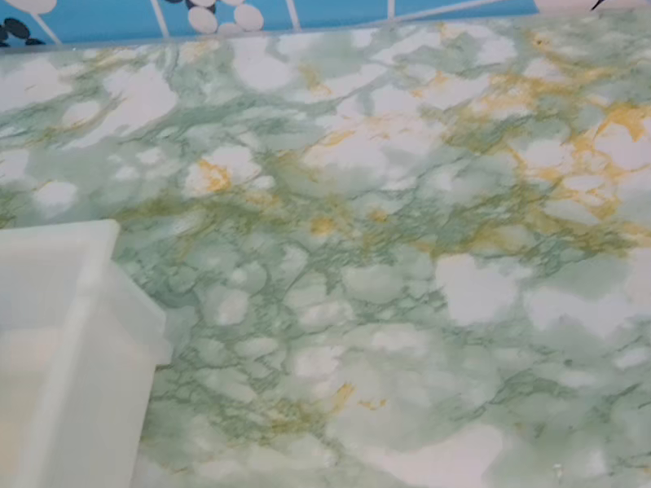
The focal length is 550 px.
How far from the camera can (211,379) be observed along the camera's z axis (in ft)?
1.004

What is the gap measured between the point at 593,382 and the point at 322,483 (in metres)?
0.138

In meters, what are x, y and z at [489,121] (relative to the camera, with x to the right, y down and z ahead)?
(0.112, -0.077, 0.351)

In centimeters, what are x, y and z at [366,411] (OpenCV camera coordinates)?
(2.3, 7.8, 27.6)

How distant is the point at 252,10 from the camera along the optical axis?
475mm

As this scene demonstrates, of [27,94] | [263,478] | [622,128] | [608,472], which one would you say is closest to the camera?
[608,472]

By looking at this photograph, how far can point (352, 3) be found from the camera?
450 mm

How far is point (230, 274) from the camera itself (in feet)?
1.111

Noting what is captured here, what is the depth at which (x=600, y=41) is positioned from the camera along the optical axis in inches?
14.32

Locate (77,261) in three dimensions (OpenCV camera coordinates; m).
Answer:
(-0.110, 0.007, 0.276)

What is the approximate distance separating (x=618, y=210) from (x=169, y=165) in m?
0.293

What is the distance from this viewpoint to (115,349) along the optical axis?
0.283 metres

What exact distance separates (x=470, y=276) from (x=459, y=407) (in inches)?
2.73

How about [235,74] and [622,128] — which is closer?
[622,128]

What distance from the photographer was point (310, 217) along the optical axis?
0.346 m

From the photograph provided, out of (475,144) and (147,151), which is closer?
(475,144)

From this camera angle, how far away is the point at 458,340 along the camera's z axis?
0.926 ft

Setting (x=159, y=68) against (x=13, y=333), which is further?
(x=159, y=68)

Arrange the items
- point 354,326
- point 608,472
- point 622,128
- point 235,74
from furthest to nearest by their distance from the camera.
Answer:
point 235,74 > point 622,128 > point 354,326 > point 608,472

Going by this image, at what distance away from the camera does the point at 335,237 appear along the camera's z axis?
1.096 ft

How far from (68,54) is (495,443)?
0.443m

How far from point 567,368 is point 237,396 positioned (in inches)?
6.65

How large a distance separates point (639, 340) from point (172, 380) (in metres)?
0.244
